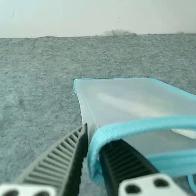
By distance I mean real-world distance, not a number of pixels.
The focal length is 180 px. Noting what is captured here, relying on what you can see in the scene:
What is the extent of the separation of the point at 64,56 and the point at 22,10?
13.8 centimetres

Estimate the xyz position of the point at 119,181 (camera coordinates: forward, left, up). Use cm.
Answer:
(8.2, -1.0, -3.7)

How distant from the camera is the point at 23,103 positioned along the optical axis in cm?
26.4

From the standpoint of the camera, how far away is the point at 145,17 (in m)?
0.388

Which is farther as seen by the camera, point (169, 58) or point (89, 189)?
point (169, 58)

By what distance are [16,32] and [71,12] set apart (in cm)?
12.0

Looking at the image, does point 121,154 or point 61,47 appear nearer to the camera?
point 121,154

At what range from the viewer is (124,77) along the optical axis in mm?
292

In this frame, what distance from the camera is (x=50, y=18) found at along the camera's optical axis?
0.381 m

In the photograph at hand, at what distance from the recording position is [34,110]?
0.839 ft

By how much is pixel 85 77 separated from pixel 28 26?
0.190m

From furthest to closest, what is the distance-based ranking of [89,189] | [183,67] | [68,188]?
1. [183,67]
2. [89,189]
3. [68,188]

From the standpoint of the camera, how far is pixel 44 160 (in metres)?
0.096

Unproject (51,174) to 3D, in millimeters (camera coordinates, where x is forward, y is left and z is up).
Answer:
(85, 21, -35)

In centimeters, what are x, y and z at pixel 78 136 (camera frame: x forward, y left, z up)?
(11.9, 1.3, -2.5)

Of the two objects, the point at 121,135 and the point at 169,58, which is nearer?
the point at 121,135

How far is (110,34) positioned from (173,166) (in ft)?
1.066

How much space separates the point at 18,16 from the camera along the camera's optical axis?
0.377m

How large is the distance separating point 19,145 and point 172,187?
19.5 cm

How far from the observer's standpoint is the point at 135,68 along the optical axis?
30.4 centimetres

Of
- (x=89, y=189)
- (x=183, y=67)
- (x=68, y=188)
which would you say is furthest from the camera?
(x=183, y=67)

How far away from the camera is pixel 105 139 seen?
10.6 cm

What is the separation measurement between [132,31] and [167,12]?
8.1cm
